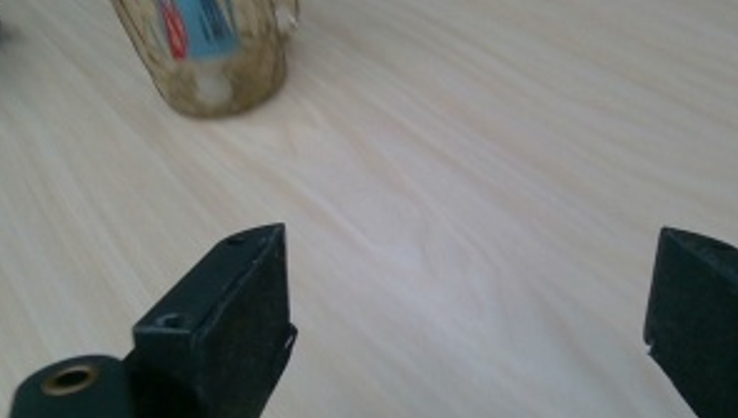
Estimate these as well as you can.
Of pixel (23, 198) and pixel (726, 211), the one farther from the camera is pixel (23, 198).
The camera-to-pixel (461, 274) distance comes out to 220 mm.
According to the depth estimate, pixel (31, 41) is 376 mm from the camera.
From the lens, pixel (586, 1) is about 343 mm away.
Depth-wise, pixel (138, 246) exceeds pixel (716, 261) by 172 mm.
